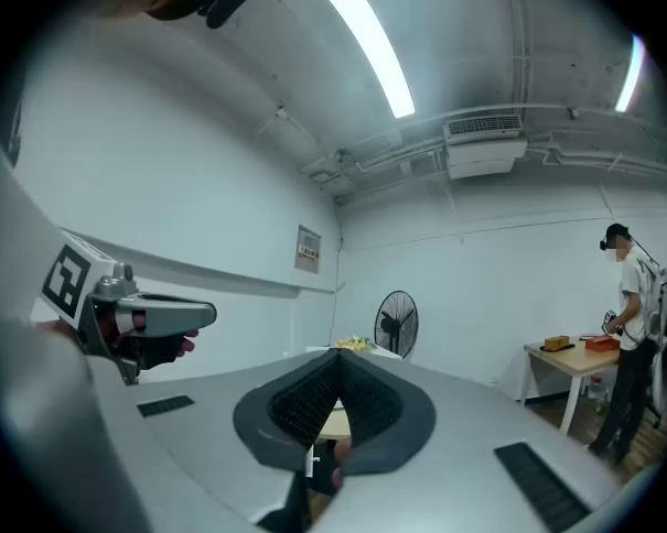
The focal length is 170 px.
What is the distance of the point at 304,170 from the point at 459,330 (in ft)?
9.061

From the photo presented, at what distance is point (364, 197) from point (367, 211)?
0.285 m

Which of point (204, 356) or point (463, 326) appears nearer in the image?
point (204, 356)

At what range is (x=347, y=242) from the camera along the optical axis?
263.6 cm

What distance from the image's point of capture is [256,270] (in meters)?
1.444

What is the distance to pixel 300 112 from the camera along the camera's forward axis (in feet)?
4.585

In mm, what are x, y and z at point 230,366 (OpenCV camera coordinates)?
(-931, 900, 1243)

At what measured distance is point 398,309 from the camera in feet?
5.738

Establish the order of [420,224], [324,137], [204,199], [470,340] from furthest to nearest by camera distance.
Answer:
[420,224] → [324,137] → [470,340] → [204,199]

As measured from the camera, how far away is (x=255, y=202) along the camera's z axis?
4.808ft

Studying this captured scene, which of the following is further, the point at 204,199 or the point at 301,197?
the point at 301,197

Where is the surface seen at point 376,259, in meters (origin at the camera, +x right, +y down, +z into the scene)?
(0.611, -0.102, 2.312)

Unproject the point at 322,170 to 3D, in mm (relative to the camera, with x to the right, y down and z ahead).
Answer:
(-162, -1366, 2160)

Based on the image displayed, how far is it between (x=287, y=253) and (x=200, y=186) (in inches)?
41.02

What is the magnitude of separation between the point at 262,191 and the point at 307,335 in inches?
68.66

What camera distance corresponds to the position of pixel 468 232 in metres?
1.689

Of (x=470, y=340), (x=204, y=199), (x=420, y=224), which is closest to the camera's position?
(x=204, y=199)

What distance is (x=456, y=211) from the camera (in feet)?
5.902

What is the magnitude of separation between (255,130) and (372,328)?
276.8cm

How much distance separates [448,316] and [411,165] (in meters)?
2.167

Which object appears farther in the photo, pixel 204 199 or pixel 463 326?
pixel 463 326

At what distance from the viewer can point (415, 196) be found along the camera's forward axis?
7.048 feet

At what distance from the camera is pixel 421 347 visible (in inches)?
68.15
